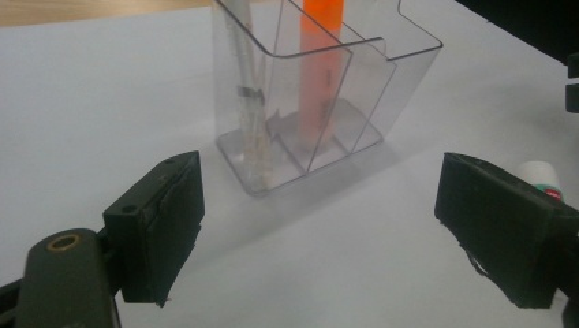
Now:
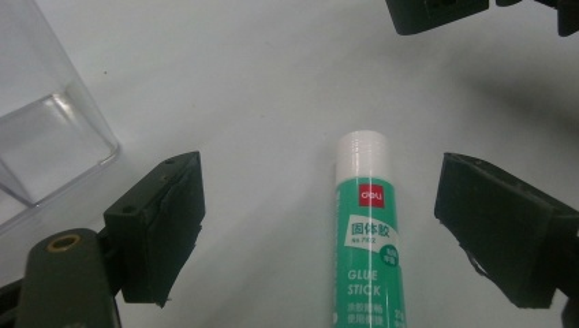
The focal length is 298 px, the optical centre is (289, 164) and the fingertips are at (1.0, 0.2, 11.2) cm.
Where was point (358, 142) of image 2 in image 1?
[539, 167]
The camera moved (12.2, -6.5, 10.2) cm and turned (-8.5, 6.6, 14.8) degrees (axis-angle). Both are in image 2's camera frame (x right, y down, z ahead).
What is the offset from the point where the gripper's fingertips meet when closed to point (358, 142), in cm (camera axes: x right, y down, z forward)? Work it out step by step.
Same point in image 1: (539, 167)
Lens distortion: small
Corrected for the turn = (539, 167) rotated by (8.5, -6.6, -14.8) degrees = (478, 68)
Parallax in x = 478 - 358 = 120 px
Pixels from centre = 478 - 289 = 189 px
Depth = (focal length * move right - pixels from centre * move ahead) / parallax = (298 * 12.2 - 189 * 10.2) / 120 = (3635.6 - 1927.8) / 120 = 1707.8 / 120 = 14.2 cm
Right of the camera = (x - centre x) * depth / focal length = (358 - 289) * 14.2 / 298 = 3.3 cm
Down from the camera = (y - centre y) * depth / focal length = (142 - 164) * 14.2 / 298 = -1.0 cm
Offset = (right, down, depth) - fingertips = (3.3, -1.0, 14.2) - (1.0, 0.2, 11.2) = (2.3, -1.2, 3.0) cm
If I closed now, would that point be between the fingertips? no
